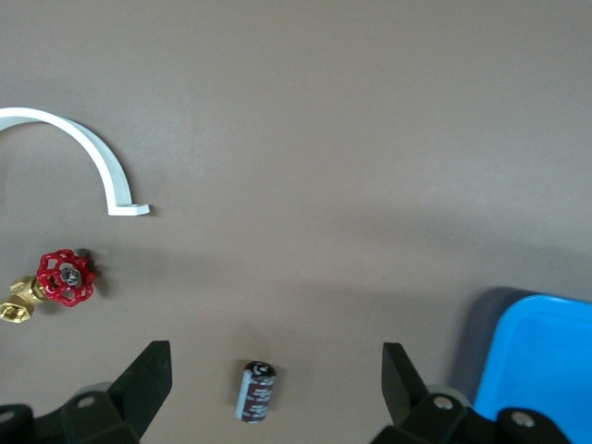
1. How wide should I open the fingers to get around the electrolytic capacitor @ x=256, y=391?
1.2 inches
